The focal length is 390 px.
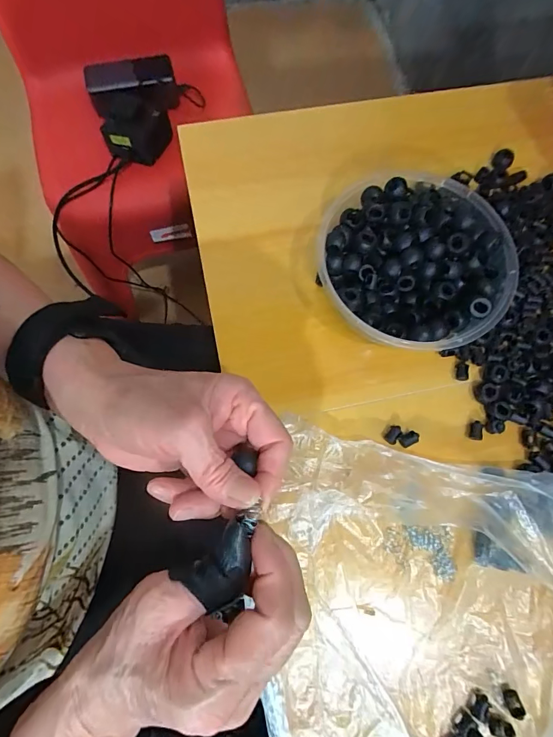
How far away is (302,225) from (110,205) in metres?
0.370

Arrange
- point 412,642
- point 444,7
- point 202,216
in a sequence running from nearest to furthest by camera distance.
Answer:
1. point 412,642
2. point 202,216
3. point 444,7

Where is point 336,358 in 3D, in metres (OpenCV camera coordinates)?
(0.049, -0.008, 0.321)

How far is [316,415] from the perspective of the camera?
1.013ft

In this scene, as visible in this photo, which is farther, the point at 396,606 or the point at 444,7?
the point at 444,7

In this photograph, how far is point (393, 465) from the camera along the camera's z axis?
0.939ft

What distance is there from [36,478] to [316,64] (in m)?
1.287

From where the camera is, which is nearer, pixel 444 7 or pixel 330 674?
pixel 330 674

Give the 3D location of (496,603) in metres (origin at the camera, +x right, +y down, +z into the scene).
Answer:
(0.153, 0.164, 0.275)

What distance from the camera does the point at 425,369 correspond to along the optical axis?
1.068 feet

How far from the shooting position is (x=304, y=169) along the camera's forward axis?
36.4cm

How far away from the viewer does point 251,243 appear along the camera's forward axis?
0.349 metres

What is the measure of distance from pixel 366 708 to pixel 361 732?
0.013m

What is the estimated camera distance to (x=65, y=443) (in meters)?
0.291

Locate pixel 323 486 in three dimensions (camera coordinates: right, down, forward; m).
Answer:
(0.034, 0.087, 0.290)

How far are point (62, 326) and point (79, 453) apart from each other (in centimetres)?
12.4

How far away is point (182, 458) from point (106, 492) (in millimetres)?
179

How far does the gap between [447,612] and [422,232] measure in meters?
0.274

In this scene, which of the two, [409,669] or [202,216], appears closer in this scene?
[409,669]

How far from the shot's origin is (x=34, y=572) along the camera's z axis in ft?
0.775

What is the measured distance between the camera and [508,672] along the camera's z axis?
0.265 m

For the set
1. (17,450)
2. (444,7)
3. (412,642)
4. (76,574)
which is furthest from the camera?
(444,7)

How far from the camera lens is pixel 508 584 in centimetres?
27.6
